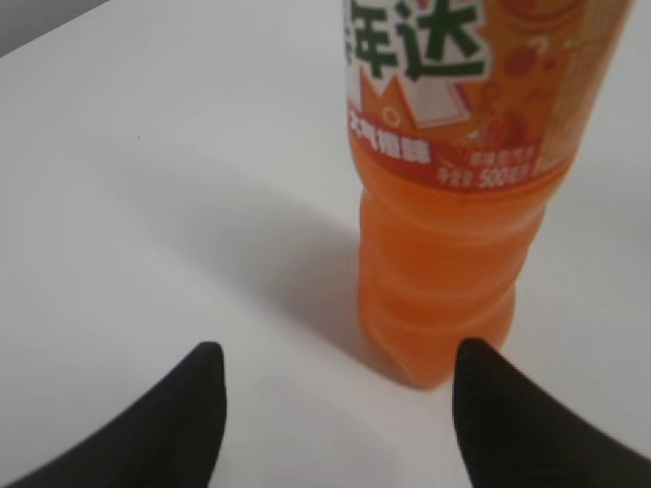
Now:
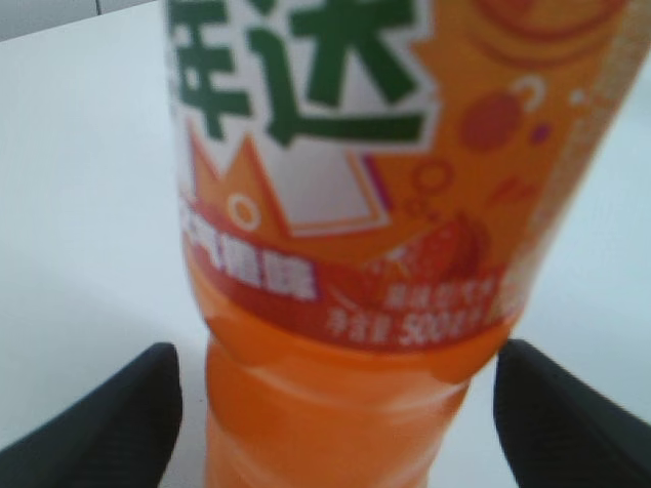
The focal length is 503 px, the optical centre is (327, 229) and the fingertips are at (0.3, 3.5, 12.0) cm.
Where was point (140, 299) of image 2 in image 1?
[302, 186]
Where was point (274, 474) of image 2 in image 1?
[404, 280]
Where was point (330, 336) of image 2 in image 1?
[439, 184]
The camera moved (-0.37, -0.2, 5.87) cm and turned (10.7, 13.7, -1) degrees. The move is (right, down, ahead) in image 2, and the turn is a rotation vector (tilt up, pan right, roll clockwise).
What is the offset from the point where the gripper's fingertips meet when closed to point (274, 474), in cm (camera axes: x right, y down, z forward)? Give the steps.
In image 1: (404, 280)
Lens distortion: small
Without the rotation = (404, 280) rotated by (-10.7, -13.7, 1) degrees = (282, 378)
Disparity in y = 378 - 474 = -96 px
Pixels from centre = 378 - 229 = 149 px
Depth = (focal length × move down - pixels from centre × move ahead) / disparity = (503 × (-0.2) - 149 × 5.87) / (-96) = (-100.6 - 874.63) / (-96) = -975.23 / (-96) = 10.2 cm
Right of the camera = (x - centre x) × depth / focal length = (274 - 327) × 10.2 / 503 = -1.1 cm
Down from the camera = (y - centre y) × depth / focal length = (474 - 229) × 10.2 / 503 = 5.0 cm
Offset = (right, down, depth) - fingertips = (-1.1, 5.0, 10.2) - (0.3, 3.5, 12.0) = (-1.4, 1.5, -1.8) cm
If I closed now, would that point be between the fingertips? yes
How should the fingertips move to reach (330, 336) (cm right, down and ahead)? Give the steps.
In image 1: (439, 184)
Lens distortion: small
Without the rotation = (439, 184) rotated by (-10.7, -13.7, 1) degrees = (317, 279)
Disparity in y = 279 - 336 = -57 px
Pixels from centre = 279 - 229 = 50 px
Depth = (focal length × move down - pixels from centre × move ahead) / disparity = (503 × (-0.2) - 50 × 5.87) / (-57) = (-100.6 - 293.5) / (-57) = -394.1 / (-57) = 6.9 cm
Right of the camera = (x - centre x) × depth / focal length = (330 - 327) × 6.9 / 503 = 0.0 cm
Down from the camera = (y - centre y) × depth / focal length = (336 - 229) × 6.9 / 503 = 1.5 cm
Offset = (right, down, depth) - fingertips = (0.0, 1.5, 6.9) - (0.3, 3.5, 12.0) = (-0.3, -2.0, -5.1) cm
If I closed now, would that point be between the fingertips? no
